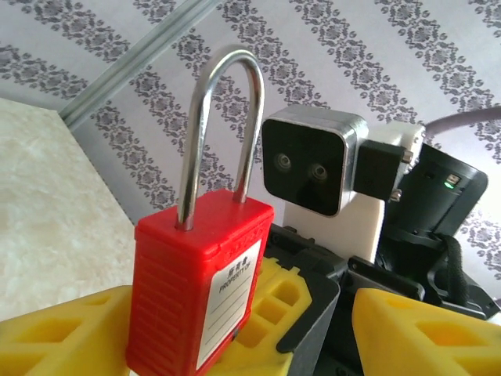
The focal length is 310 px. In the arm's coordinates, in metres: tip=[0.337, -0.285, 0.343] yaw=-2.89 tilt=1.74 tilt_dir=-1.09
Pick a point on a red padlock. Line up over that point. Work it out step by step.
Red padlock: pixel (202, 292)
Where the gripper would land: (247, 303)
Error right in the image: about -0.020 m
Error up in the image: about -0.024 m (as if seen from straight overhead; perspective puts the point's pixel above the landing spot)
Image right, in the arm's axes = (cos(yaw), sin(yaw)) = (cos(-2.89), sin(-2.89)) = (-0.969, -0.249)
Image up, in the arm's axes = (-sin(yaw), cos(yaw)) = (0.249, -0.969)
Move = error right * image right + error up * image up = -0.020 * (-0.969, -0.249) + (-0.024) * (0.249, -0.969) = (0.013, 0.028) m
Goal = tip + move = (0.337, -0.285) + (0.013, 0.028) = (0.350, -0.257) m
Distance to move = sqrt(0.013^2 + 0.028^2) = 0.031 m
Lined up before the move (within 0.02 m)? 0.031 >= 0.02, so no
